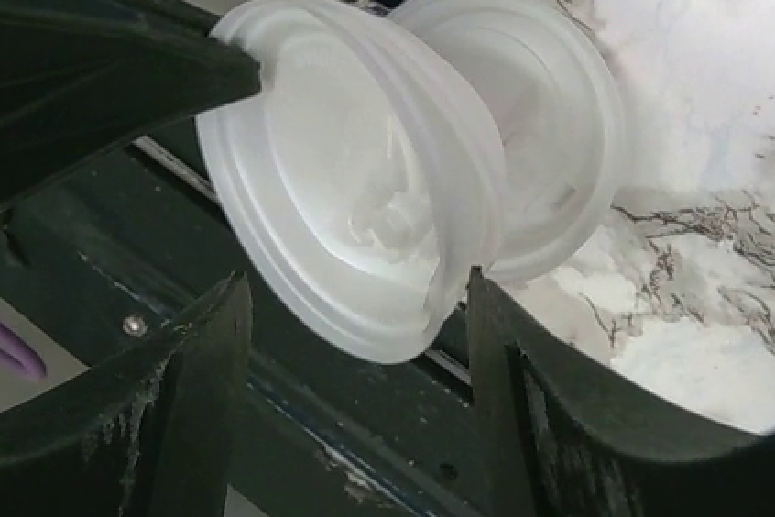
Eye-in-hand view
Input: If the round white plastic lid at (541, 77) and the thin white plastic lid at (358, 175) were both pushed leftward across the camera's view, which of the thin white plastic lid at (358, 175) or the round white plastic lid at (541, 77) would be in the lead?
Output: the thin white plastic lid
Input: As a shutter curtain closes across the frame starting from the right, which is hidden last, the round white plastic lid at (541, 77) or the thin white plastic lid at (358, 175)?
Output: the thin white plastic lid
